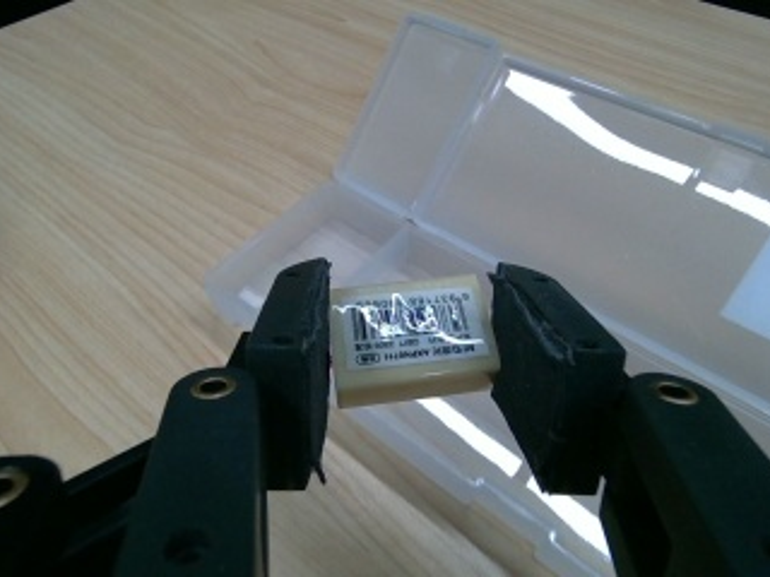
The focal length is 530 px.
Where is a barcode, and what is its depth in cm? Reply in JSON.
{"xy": [376, 323], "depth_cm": 10.2}
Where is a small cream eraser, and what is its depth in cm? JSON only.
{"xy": [412, 340], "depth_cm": 9.9}
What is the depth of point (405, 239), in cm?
22.4
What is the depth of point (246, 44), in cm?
33.3
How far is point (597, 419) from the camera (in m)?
0.074
